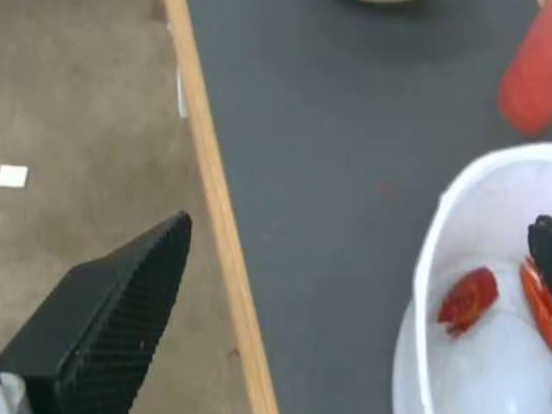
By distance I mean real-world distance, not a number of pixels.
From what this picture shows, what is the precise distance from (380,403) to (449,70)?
0.258m

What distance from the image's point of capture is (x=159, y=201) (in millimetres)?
1159

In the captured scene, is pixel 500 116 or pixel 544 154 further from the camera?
pixel 500 116

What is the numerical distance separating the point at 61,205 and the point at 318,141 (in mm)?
980

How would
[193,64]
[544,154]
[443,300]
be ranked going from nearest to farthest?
[544,154] → [443,300] → [193,64]

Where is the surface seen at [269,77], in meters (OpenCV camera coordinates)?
(-0.005, -0.084, 0.359)

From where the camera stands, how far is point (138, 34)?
1.343 metres

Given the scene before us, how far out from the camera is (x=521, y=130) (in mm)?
377

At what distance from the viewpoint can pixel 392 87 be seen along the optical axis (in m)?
0.374

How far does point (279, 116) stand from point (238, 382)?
2.541ft

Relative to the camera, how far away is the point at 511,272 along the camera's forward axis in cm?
31.4

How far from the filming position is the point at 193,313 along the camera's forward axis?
1061 millimetres

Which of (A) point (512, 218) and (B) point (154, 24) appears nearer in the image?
(A) point (512, 218)

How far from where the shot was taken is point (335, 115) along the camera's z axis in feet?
1.165

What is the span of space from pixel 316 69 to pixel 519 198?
0.625ft

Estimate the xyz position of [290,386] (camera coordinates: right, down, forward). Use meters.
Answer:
(0.010, 0.092, 0.274)

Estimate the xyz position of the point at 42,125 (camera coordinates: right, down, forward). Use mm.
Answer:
(-632, -166, 1198)

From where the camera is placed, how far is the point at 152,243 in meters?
0.103

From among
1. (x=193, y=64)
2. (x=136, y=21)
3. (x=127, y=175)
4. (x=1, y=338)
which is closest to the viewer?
(x=193, y=64)

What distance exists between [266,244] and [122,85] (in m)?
1.105

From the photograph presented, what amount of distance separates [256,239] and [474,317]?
0.551 feet

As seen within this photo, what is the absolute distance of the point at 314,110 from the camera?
13.92 inches

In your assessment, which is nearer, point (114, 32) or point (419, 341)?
point (419, 341)
